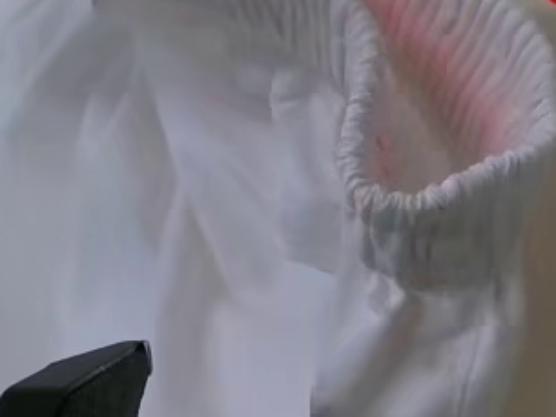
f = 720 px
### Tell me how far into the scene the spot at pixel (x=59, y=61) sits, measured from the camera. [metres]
About 0.251 metres.

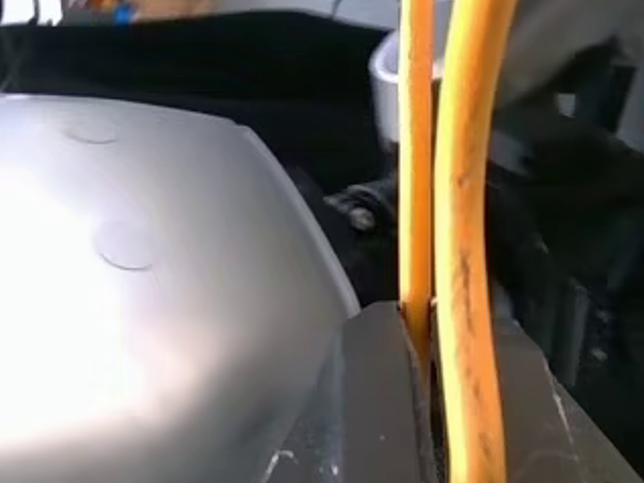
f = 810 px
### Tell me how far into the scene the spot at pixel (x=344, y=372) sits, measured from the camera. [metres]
About 0.074 metres.

